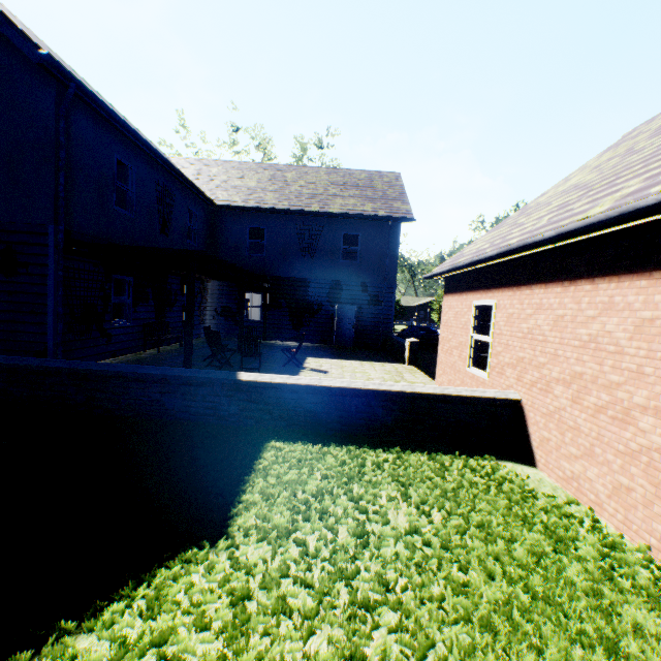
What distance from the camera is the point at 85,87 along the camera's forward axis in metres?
7.84

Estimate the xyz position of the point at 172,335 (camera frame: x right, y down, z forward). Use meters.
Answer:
(-6.32, 0.19, 13.26)

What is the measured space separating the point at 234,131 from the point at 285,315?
1964 centimetres

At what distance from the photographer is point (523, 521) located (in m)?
3.43

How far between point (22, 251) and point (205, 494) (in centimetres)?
820

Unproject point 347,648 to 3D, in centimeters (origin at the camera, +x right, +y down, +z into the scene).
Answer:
(10, 192, 200)

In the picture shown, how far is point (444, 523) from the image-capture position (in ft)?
10.9

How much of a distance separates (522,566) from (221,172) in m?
22.9

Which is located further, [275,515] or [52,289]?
[52,289]

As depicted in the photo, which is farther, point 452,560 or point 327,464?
point 327,464

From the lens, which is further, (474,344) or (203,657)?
(474,344)

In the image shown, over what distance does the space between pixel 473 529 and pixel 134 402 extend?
17.0ft

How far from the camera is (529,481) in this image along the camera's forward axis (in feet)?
14.2

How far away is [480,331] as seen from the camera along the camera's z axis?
9.52m

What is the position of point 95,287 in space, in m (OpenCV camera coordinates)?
(-6.58, -1.20, 9.25)

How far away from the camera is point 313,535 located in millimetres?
3041

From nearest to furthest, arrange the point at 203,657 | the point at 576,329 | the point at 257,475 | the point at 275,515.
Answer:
the point at 203,657 → the point at 275,515 → the point at 257,475 → the point at 576,329

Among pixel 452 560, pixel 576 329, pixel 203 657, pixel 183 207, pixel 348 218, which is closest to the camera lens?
pixel 203 657

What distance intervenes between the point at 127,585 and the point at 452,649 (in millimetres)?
2236

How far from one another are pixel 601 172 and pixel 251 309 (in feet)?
80.0

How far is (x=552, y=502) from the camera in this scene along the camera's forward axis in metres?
3.88

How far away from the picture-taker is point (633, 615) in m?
2.36

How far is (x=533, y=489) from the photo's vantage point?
409cm
